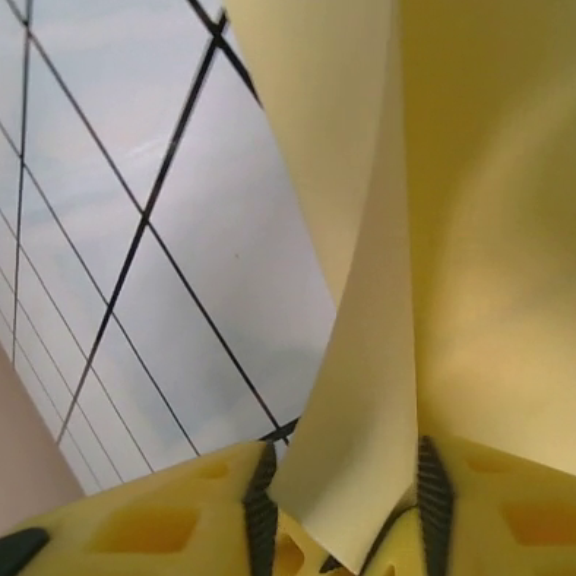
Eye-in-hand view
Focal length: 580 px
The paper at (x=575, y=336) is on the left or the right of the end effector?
right

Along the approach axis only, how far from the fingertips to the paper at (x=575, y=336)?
about 2.4 cm

